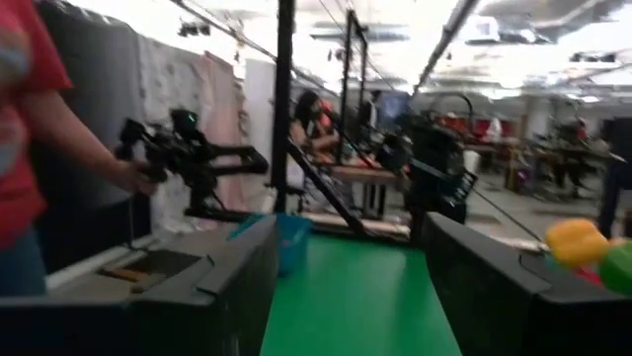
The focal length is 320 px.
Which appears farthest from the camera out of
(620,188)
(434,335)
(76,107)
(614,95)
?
(614,95)

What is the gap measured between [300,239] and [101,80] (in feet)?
7.264

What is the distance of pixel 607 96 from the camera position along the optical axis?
4.431 meters

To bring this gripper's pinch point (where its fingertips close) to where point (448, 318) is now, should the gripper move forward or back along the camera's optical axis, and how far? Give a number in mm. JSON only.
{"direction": "back", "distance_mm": 20}

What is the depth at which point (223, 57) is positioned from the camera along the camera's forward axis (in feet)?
11.119

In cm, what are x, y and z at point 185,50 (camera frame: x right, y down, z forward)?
(-116.1, -113.1, 285.7)

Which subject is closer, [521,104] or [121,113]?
[121,113]

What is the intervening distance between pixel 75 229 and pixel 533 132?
221.13 inches

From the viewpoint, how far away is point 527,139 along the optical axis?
476.4 centimetres

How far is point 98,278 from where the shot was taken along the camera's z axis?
2091 mm

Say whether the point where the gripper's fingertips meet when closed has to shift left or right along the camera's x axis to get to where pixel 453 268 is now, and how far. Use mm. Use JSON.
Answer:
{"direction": "right", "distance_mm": 26}

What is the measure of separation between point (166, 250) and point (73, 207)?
85.5cm

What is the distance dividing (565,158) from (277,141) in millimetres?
5247

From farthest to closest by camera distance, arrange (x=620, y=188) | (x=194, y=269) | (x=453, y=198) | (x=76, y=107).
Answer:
(x=620, y=188) → (x=76, y=107) → (x=453, y=198) → (x=194, y=269)

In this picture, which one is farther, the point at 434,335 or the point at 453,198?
the point at 453,198

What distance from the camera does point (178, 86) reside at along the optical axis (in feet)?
9.151

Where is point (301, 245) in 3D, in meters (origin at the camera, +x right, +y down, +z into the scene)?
(-0.027, 0.141, 0.662)

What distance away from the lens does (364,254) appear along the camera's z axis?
726mm

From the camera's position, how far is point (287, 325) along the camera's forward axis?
445 mm

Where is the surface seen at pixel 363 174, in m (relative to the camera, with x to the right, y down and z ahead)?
(0.321, -0.018, 2.099)

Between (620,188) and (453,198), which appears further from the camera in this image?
(620,188)

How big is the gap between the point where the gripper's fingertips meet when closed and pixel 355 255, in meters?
0.633

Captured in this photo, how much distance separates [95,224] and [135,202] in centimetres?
38.9

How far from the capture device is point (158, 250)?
8.943 feet

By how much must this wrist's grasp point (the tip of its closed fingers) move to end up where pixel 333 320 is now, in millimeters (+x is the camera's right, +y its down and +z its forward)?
(16, 188, 351)

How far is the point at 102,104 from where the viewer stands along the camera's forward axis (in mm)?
2175

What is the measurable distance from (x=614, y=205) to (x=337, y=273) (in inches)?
136.59
